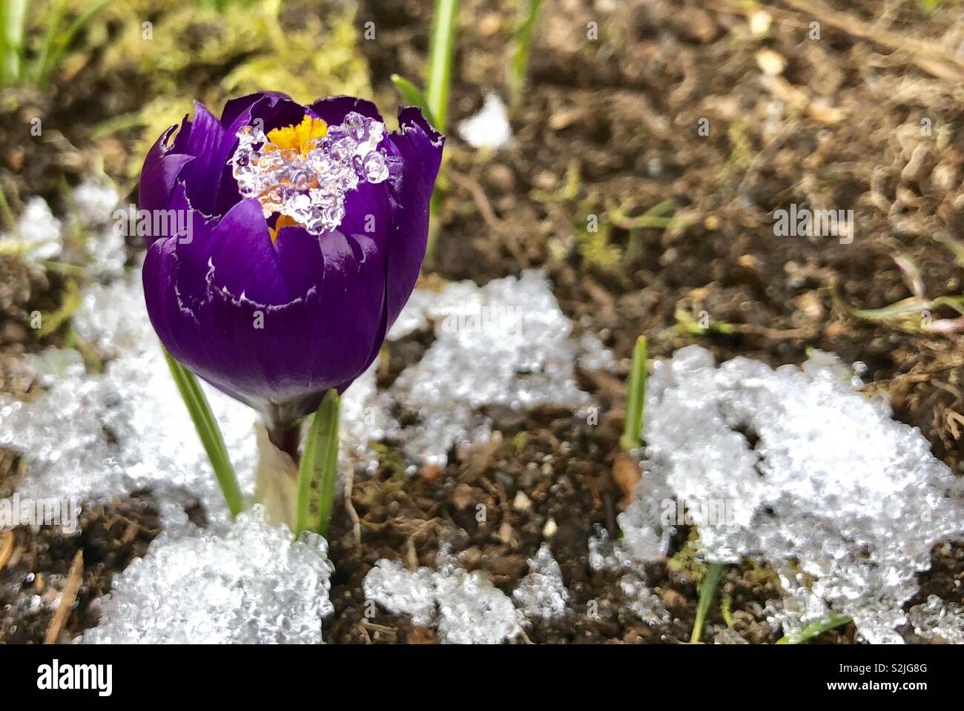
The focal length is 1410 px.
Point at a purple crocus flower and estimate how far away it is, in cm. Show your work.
Pixel: (285, 243)
Endpoints: (218, 388), (354, 98)
Size in pixels = sqrt((354 - 218)^2 + (388 - 98)^2) = 320 px
Real size: about 4.2 cm
Depth = focal length * real size / size in pixels = 1410 * 4.2 / 320 = 18.5 cm
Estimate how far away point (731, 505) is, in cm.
23.3
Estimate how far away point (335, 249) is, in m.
0.18
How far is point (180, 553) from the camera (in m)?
0.22
